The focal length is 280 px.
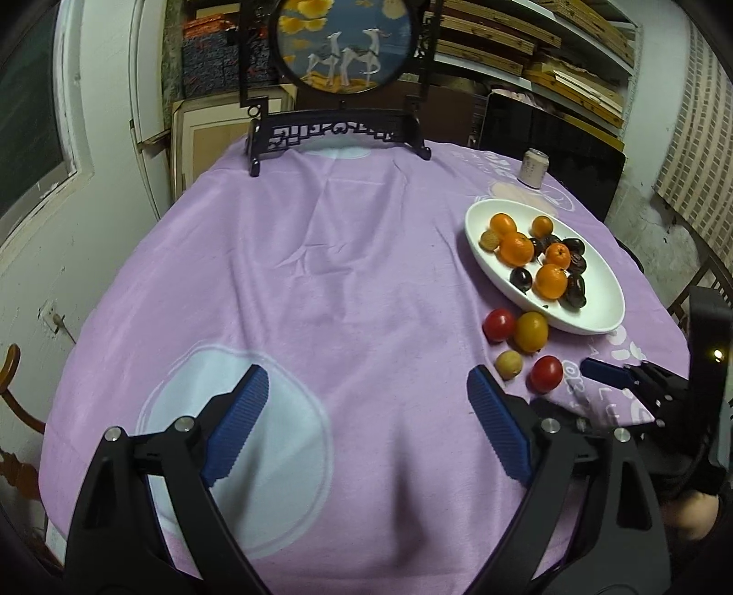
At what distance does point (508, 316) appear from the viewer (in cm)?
23.0

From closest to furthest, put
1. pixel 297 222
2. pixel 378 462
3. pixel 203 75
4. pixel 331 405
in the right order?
pixel 378 462 → pixel 331 405 → pixel 297 222 → pixel 203 75

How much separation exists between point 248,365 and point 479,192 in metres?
0.475

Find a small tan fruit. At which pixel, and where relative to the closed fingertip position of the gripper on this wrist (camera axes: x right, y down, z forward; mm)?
[509, 363], offset (115, 24, 70)

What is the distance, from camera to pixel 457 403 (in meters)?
0.192

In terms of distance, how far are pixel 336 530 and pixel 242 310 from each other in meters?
0.187

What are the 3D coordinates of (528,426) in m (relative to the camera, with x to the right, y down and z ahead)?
(0.050, 0.042, 0.070)

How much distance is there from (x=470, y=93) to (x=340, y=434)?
4.562 ft

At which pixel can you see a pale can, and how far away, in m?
[532, 167], 0.534 m

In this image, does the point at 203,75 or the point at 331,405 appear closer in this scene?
the point at 331,405

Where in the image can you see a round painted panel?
[343,47]

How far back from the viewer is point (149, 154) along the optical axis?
93.1 centimetres

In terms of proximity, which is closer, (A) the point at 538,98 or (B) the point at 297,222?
(B) the point at 297,222

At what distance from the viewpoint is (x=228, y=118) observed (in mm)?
992

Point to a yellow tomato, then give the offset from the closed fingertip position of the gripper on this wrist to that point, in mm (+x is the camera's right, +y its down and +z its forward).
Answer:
(531, 331), offset (146, 1, 88)

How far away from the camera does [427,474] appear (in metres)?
0.152

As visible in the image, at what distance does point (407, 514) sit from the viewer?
132 millimetres

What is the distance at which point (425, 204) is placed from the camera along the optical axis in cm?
40.2

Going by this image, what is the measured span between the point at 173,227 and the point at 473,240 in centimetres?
37.8

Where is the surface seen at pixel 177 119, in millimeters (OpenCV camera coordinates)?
(-916, -830, 942)

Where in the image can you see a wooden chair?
[8,370]

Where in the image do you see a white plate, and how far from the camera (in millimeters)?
(590, 316), 267 millimeters

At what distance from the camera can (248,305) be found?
23.1 centimetres
